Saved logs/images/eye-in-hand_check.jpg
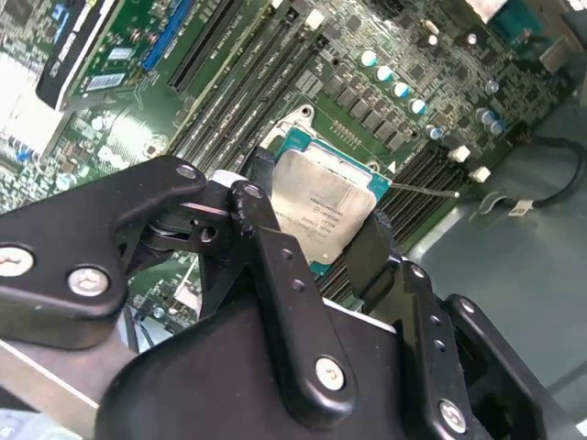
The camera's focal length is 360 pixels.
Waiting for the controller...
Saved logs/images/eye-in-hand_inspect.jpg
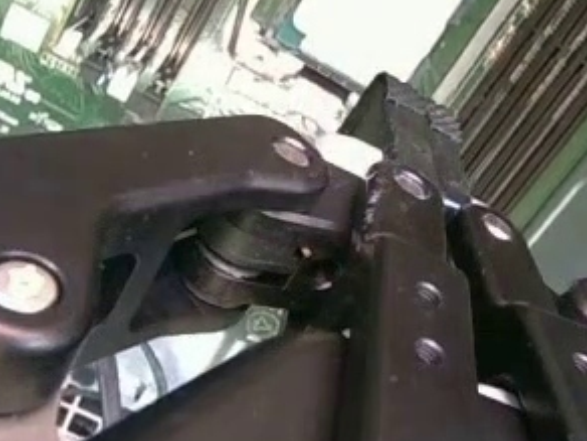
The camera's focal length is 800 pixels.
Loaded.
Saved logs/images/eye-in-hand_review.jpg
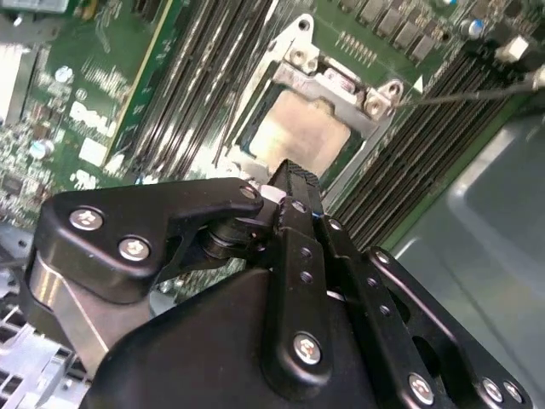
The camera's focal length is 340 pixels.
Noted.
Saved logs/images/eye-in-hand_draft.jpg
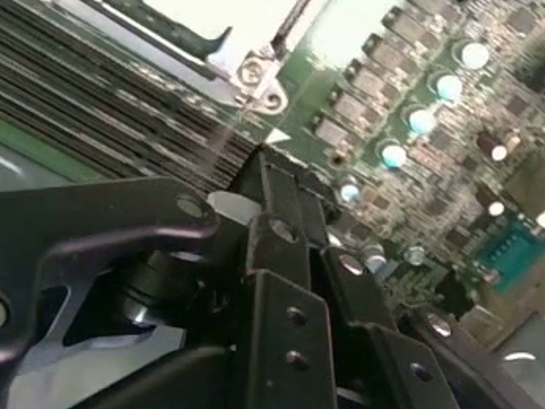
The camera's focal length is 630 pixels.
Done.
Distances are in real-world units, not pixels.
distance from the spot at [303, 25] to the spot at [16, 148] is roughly 4.2 inches
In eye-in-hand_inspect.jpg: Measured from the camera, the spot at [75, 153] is 3.7 inches away.
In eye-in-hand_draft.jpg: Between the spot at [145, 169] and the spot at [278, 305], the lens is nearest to the spot at [278, 305].
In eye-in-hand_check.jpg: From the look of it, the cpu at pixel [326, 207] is 5.6 inches from the camera.
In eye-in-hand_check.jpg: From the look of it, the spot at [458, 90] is 8.6 inches from the camera.
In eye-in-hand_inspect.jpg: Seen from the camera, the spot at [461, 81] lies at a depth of 10.3 inches.
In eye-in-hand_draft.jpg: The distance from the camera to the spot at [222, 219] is 4.9 inches.
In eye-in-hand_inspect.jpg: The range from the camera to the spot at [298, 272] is 4.6 inches.
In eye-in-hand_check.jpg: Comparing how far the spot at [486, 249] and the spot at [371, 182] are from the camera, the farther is the spot at [486, 249].
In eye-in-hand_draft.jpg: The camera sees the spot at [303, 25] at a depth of 7.9 inches.
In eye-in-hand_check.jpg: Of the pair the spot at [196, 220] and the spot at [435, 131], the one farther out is the spot at [435, 131].
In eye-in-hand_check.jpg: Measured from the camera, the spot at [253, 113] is 8.6 inches away.
